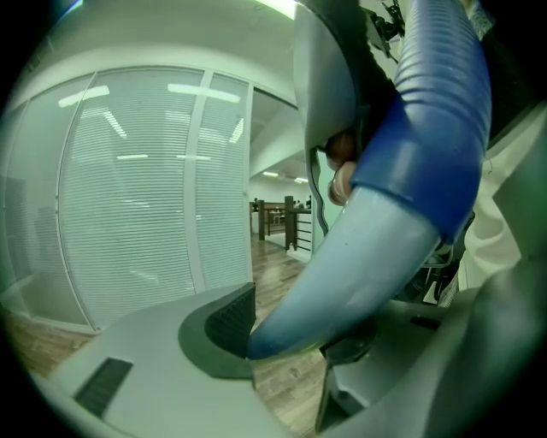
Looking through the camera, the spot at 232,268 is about 1.10 m away.
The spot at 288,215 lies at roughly 2.90 m from the camera.
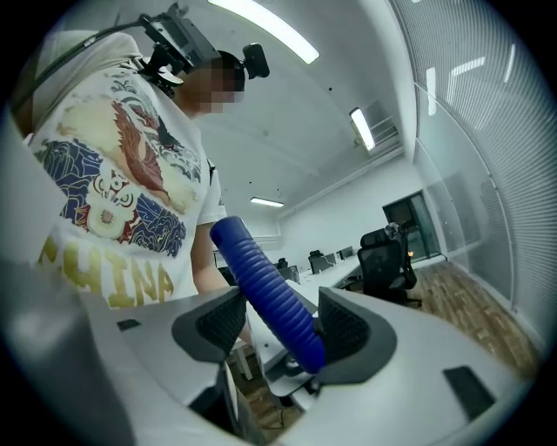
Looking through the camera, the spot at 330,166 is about 3.84 m away.
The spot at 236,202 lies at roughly 4.71 m from the camera.
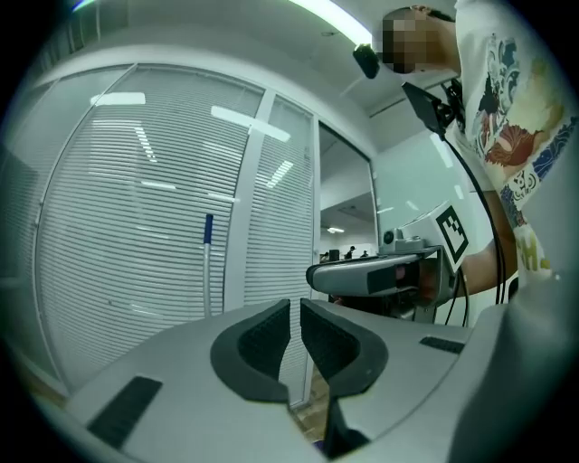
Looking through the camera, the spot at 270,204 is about 0.72 m away.
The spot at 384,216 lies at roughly 1.33 m from the camera.
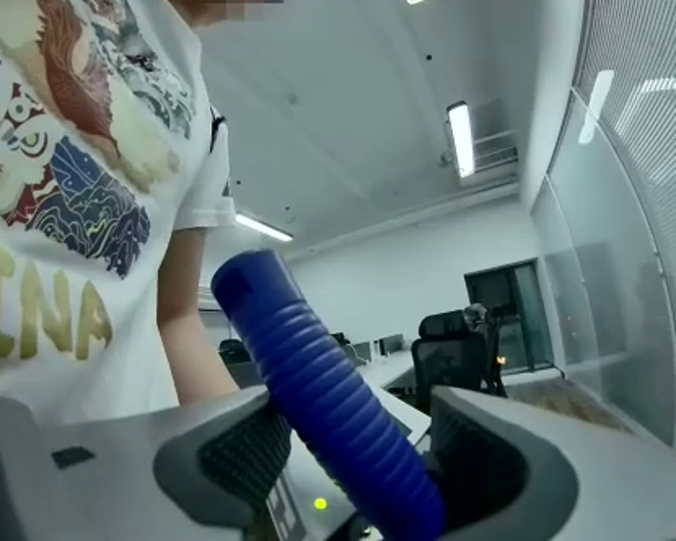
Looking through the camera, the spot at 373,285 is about 4.45 m away.
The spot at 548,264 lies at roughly 2.69 m from the camera.
